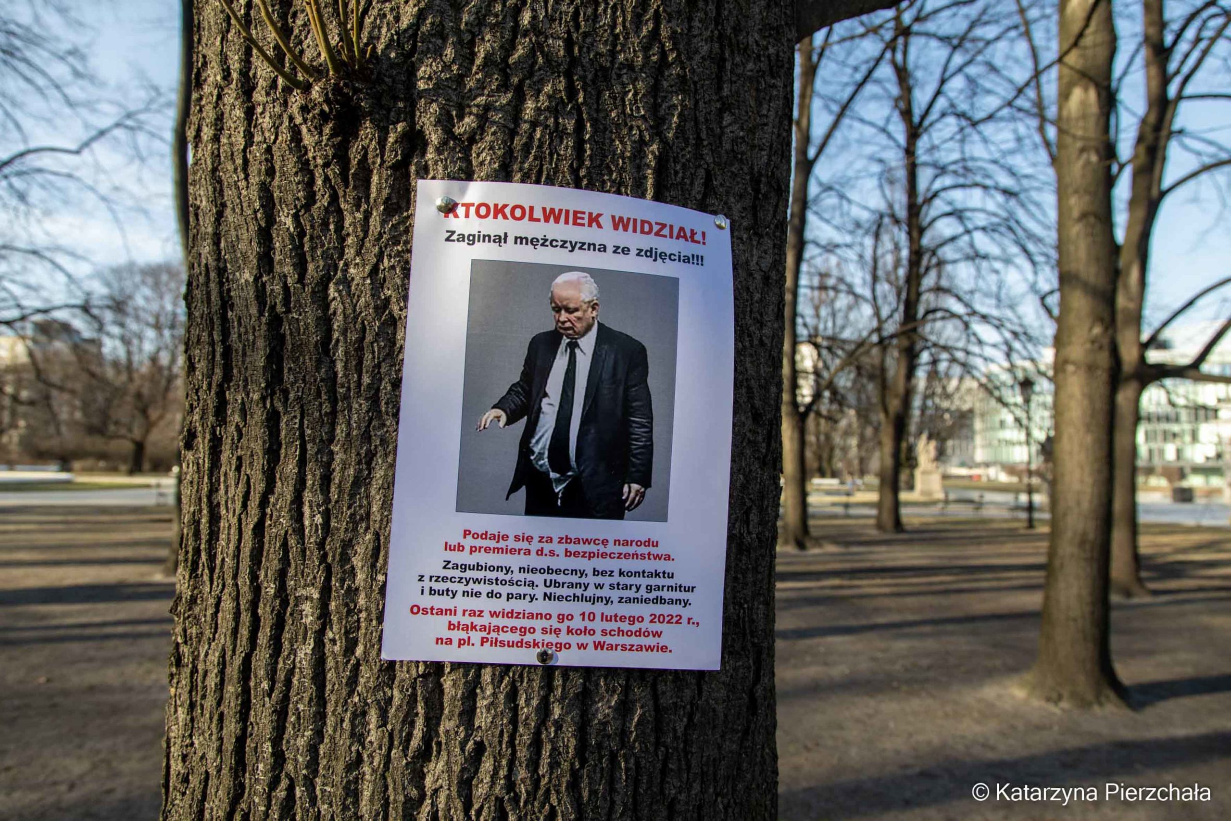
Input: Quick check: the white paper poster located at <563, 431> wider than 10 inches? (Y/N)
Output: N
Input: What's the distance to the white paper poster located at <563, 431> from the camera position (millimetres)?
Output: It's roughly 797 millimetres from the lens.
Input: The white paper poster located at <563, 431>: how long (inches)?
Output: Around 11.6 inches long.
